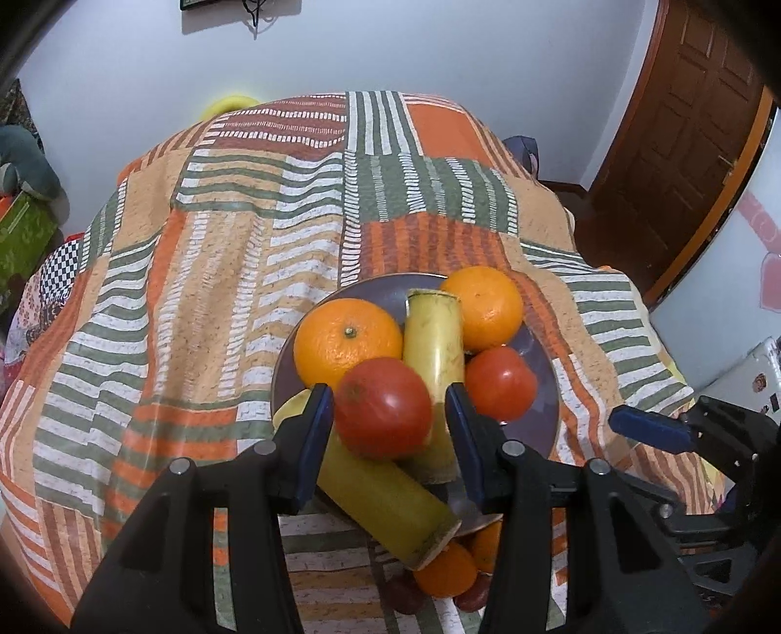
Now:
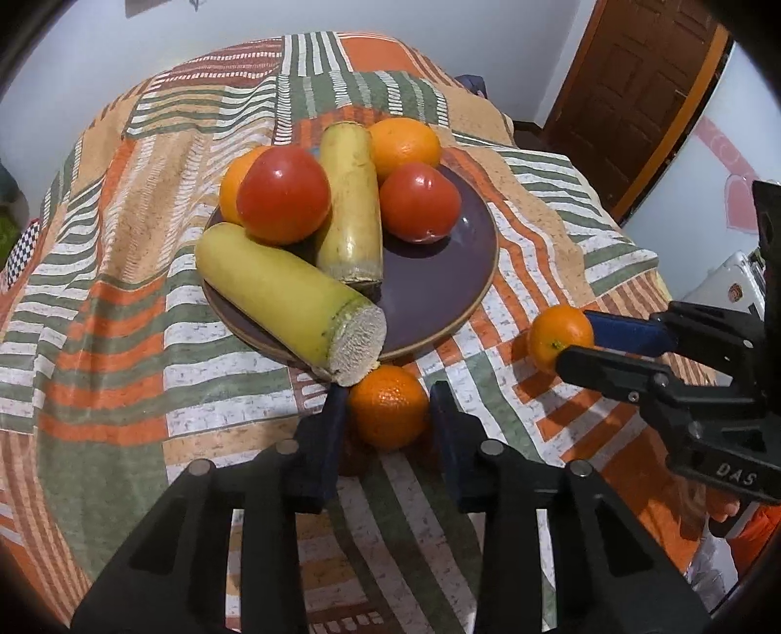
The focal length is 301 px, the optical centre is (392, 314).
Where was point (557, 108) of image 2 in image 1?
[604, 170]
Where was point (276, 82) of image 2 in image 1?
[342, 161]
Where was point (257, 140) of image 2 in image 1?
[325, 248]
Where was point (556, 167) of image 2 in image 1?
[617, 293]
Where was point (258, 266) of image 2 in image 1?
[352, 473]
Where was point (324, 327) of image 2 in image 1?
[417, 547]
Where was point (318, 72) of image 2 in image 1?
[386, 151]
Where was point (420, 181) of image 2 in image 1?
[507, 375]
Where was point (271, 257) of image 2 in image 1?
[364, 465]
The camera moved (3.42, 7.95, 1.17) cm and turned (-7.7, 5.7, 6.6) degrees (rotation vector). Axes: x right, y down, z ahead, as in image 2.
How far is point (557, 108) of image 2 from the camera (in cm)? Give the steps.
In image 1: (604, 170)
Lens distortion: too large to triangulate
Depth ≈ 139.2 cm
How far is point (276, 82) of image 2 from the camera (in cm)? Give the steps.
In image 1: (342, 161)
Lens distortion: too large to triangulate
Depth ≈ 27.1 cm
